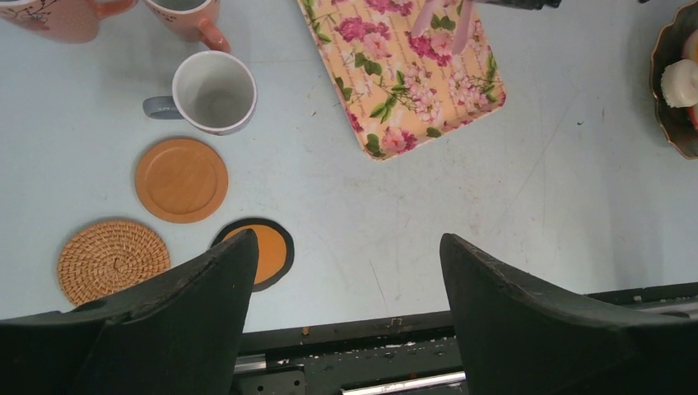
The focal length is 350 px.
Input: Is the gripper on the left-hand side of the floral tray near x=415, y=90?
Output: Yes
Input: Moving the small pink-orange mug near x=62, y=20 so it sits at the floral tray near x=415, y=90: farther from the camera, or closer to the camera?
Output: Farther
Input: What direction should the gripper shift laterally to get closer to the small pink-orange mug?
Output: Left
Input: For the woven coaster near x=114, y=254 to end up at the floral tray near x=415, y=90, does it shift right or left?
Output: Right
Input: Can you tell me whether moving the gripper 20 centimetres forward would bring its fingertips beyond the woven coaster near x=114, y=254?
Output: Yes
